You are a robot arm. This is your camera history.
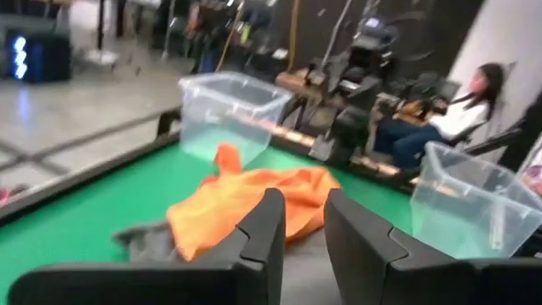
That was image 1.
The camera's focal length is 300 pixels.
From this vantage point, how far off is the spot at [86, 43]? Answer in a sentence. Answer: The z-distance from the camera to the spot at [86, 43] is 4.30 metres.
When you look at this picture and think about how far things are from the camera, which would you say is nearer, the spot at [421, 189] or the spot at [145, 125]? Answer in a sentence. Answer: In the depth comparison of the spot at [421, 189] and the spot at [145, 125], the closer one is the spot at [421, 189].
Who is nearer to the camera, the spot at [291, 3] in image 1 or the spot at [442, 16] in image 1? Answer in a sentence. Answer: Of the spot at [291, 3] in image 1 and the spot at [442, 16] in image 1, the shallower in depth is the spot at [442, 16] in image 1.
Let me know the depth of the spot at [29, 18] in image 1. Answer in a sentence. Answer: The depth of the spot at [29, 18] in image 1 is 3.11 metres.
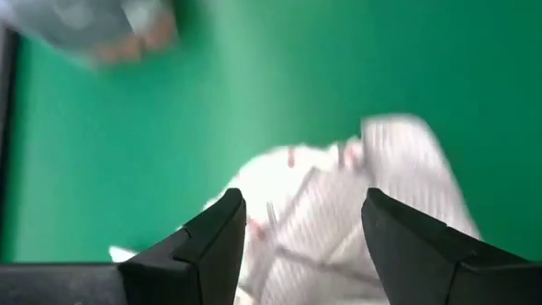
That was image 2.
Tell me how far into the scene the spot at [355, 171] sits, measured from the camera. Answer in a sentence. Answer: The distance between the lens and the spot at [355, 171] is 0.28 metres.
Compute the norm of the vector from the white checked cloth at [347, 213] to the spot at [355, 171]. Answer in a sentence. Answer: The Euclidean distance from the white checked cloth at [347, 213] to the spot at [355, 171] measures 0.04 metres.
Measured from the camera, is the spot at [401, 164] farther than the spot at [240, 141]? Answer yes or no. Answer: no
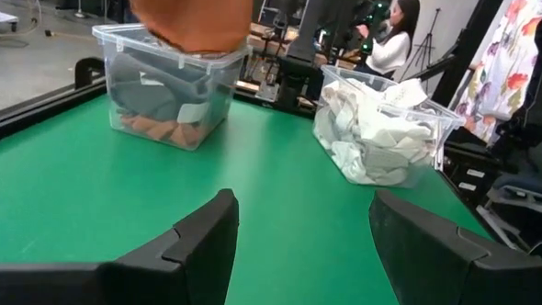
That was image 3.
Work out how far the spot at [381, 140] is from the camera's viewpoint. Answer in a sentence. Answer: The camera sees the spot at [381, 140] at a depth of 0.48 metres.
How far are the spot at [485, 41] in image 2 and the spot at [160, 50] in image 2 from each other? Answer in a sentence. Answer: As the crow flies, the spot at [485, 41] in image 2 to the spot at [160, 50] in image 2 is 0.42 metres.
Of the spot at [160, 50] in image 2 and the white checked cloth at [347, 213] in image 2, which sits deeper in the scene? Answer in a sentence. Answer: Of the spot at [160, 50] in image 2 and the white checked cloth at [347, 213] in image 2, the camera is farther from the spot at [160, 50] in image 2.
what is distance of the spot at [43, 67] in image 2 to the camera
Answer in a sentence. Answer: The depth of the spot at [43, 67] in image 2 is 0.46 metres.
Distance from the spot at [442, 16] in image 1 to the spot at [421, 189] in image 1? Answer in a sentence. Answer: In the real scene, the spot at [421, 189] in image 1 and the spot at [442, 16] in image 1 are separated by 4.14 metres, point to point.
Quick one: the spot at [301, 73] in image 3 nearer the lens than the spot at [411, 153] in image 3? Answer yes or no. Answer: no
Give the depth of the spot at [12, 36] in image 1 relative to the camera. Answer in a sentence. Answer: From the lens, the spot at [12, 36] in image 1 is about 2.87 metres away.
